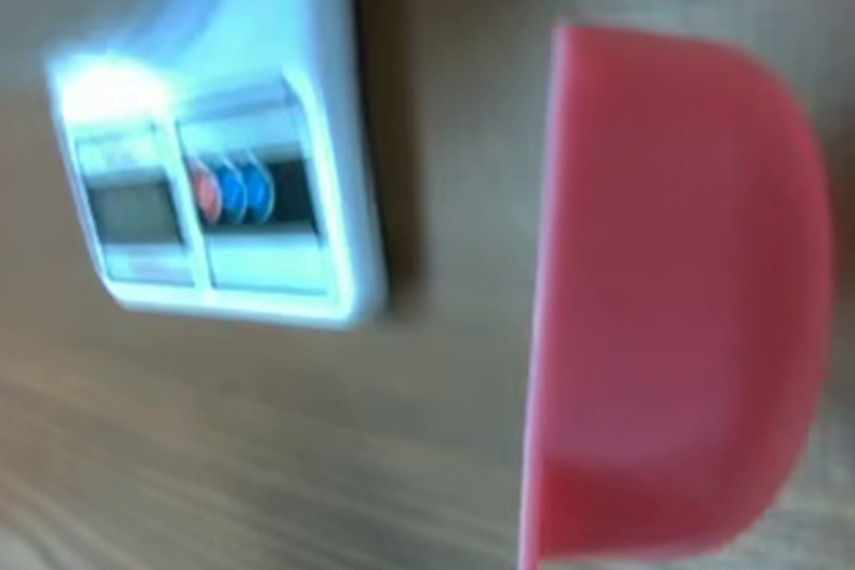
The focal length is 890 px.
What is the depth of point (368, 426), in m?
0.27
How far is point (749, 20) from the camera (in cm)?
16.5
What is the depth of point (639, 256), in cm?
9.5
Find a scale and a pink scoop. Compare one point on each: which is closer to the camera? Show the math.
Scale: at (206, 110), depth ≈ 25.0 cm
Pink scoop: at (683, 300), depth ≈ 9.6 cm
Comparison: 9.6 < 25.0
Closer to the camera: pink scoop
